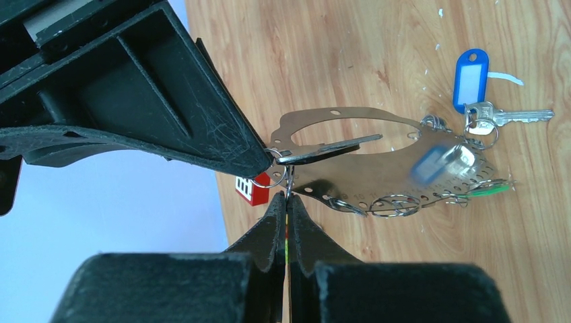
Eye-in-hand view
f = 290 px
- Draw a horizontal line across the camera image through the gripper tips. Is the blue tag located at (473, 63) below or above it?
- above
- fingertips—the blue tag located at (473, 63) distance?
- 177 mm
